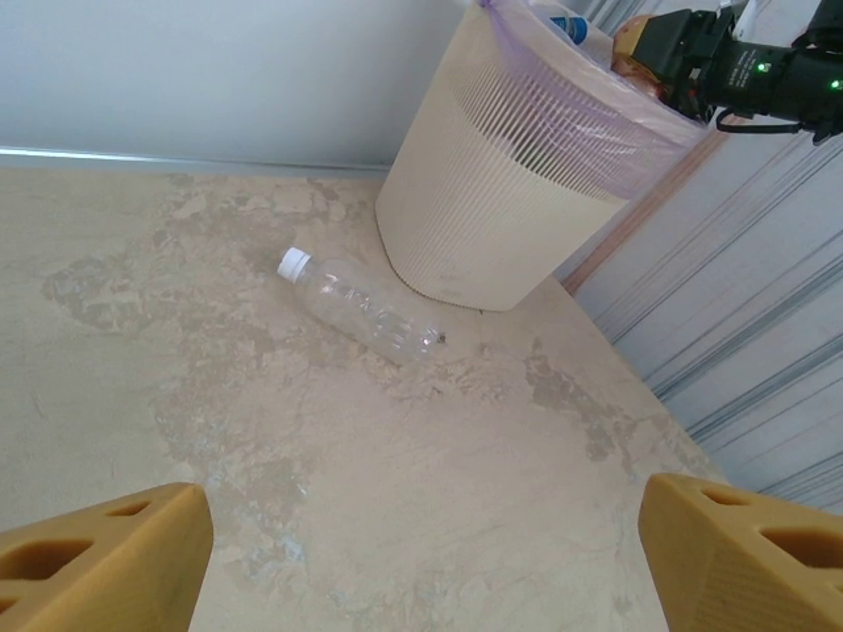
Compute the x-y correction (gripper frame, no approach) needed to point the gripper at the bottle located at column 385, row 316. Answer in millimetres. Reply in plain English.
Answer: To center the bottle located at column 385, row 316 on the tool axis, the gripper moves 36 millimetres to the left and 166 millimetres down.
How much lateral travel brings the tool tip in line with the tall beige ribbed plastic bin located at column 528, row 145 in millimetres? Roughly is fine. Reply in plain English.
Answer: Taken left-right from the claw, the tall beige ribbed plastic bin located at column 528, row 145 is located 99 millimetres to the right.
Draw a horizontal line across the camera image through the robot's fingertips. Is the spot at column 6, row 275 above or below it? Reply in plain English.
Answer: In the camera image, the spot at column 6, row 275 is above the robot's fingertips.
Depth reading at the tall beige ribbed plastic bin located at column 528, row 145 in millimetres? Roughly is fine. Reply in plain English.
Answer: From the look of it, the tall beige ribbed plastic bin located at column 528, row 145 is 468 millimetres from the camera.
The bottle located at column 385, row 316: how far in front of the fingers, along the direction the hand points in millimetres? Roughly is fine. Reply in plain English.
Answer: The gripper's remaining advance to be level with the bottle located at column 385, row 316 is 407 millimetres.
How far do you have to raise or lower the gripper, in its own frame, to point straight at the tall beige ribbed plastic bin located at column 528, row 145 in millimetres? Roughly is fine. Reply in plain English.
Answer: For the arm to point straight at the tall beige ribbed plastic bin located at column 528, row 145, its up/down shift in the gripper's own frame is 4 millimetres up.
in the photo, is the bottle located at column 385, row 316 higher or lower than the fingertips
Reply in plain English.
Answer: The bottle located at column 385, row 316 is higher in the photo.
